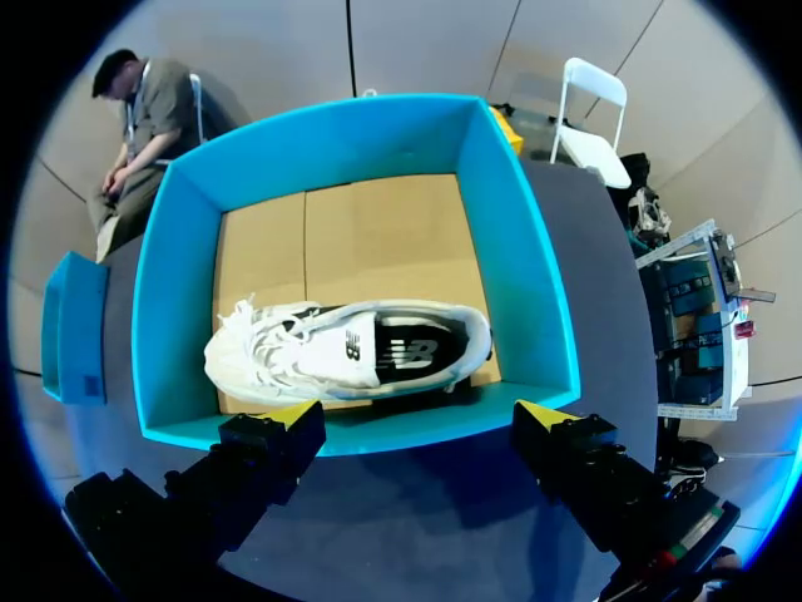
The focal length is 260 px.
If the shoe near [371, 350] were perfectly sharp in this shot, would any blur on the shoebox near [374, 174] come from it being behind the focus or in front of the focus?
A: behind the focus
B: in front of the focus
A: behind the focus
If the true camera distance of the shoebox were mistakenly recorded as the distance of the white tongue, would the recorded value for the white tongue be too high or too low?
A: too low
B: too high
B: too high
